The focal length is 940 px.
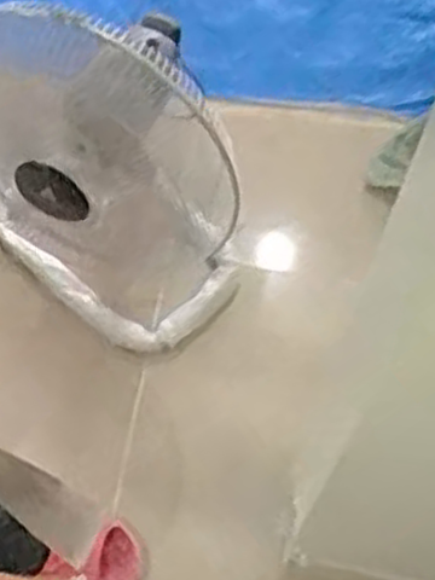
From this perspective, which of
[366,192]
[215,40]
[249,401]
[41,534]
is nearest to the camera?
[41,534]

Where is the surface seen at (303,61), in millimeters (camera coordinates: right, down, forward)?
(167, -447, 1855)

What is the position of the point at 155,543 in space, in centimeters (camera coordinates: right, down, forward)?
(-9.3, 37.6, 141.2)

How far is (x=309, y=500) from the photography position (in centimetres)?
141.7

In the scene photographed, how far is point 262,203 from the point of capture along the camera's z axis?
1.812 meters

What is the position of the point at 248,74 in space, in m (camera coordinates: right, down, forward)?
(0.060, -0.424, 1.859)

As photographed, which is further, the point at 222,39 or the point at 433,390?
the point at 222,39

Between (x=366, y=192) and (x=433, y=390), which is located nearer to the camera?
(x=433, y=390)

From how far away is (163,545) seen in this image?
1.409m

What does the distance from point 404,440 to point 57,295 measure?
0.590 meters

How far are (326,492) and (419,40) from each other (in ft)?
2.941

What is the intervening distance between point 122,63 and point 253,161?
2.479 ft

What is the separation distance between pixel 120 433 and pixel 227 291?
294 millimetres

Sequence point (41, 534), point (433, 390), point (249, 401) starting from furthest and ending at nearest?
point (249, 401), point (433, 390), point (41, 534)

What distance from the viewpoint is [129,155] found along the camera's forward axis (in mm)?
1337

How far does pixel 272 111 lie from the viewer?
1830mm

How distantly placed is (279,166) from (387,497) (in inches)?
26.23

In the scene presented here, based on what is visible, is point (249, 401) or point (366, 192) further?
point (366, 192)

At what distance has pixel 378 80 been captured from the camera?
176.6 cm

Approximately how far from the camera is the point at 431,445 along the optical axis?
1.394 metres

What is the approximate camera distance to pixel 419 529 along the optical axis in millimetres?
1420

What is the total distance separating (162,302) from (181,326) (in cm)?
11.0

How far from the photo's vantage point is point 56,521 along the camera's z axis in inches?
23.59
